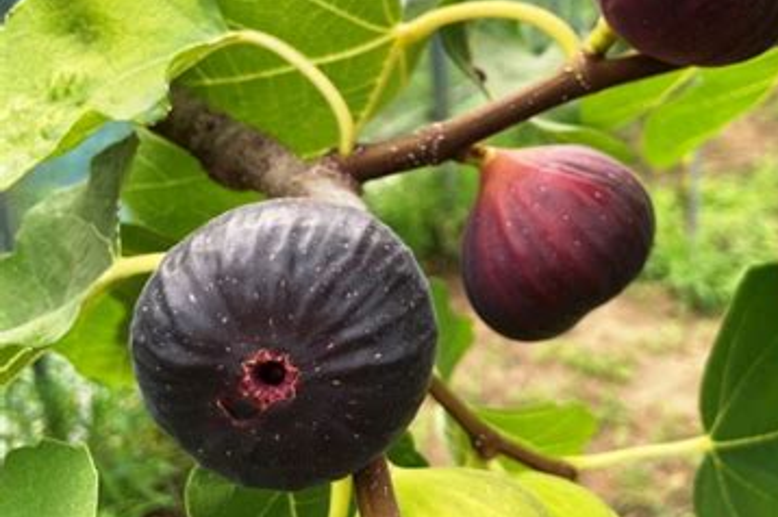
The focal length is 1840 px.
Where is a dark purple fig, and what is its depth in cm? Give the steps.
Location: (285, 342)
Edge pixels: (140, 387), (429, 298)
Apparent size = √((429 − 140)² + (387 − 298)²) = 302 px
True size ≈ 5.3 cm
Distance = focal length × true size / apparent size = 1840 × 5.3 / 302 = 32.3 cm
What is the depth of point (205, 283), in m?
0.322
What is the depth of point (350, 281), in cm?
32.2
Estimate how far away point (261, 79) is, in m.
0.445
